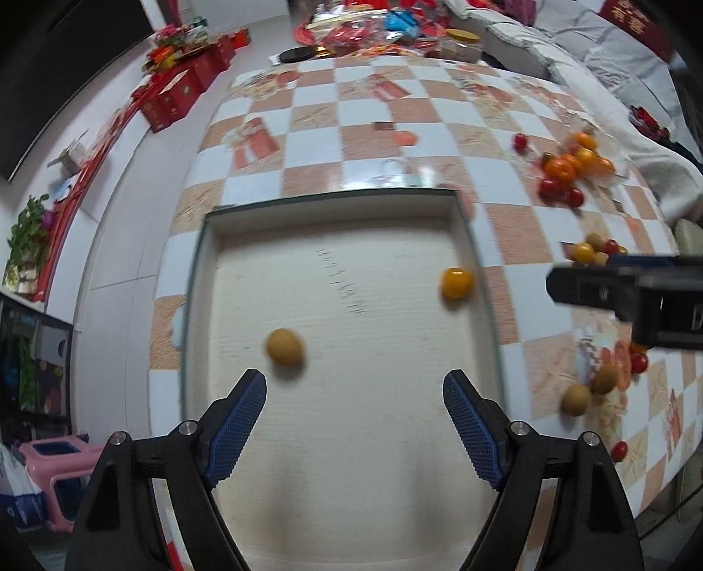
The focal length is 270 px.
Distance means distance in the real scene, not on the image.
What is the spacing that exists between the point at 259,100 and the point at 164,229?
913 millimetres

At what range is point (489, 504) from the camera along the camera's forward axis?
14.1 centimetres

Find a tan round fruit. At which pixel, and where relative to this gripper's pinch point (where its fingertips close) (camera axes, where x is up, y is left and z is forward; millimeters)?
(284, 346), offset (5, 43, 35)

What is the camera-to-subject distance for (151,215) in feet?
3.147

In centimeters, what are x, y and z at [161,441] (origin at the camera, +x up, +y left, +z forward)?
(-4.7, 6.3, 6.3)

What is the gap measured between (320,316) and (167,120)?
2.035m

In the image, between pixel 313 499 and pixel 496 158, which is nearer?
pixel 313 499

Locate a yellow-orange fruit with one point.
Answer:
(457, 283)

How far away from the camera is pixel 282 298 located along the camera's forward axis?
19.9cm

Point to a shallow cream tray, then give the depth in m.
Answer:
(333, 206), 0.202 m

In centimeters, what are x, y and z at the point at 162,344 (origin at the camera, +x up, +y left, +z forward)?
(-3.8, 16.5, 19.0)

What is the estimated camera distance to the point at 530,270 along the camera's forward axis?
0.201m

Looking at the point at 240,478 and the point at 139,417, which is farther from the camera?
the point at 139,417

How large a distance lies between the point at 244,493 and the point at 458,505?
0.516 feet

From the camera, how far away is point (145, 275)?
860 mm

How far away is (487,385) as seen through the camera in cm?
15.8

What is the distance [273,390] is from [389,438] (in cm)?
8.6

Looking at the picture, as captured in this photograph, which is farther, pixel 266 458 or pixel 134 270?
pixel 134 270

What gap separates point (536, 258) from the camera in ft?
0.668

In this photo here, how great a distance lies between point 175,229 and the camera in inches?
8.93
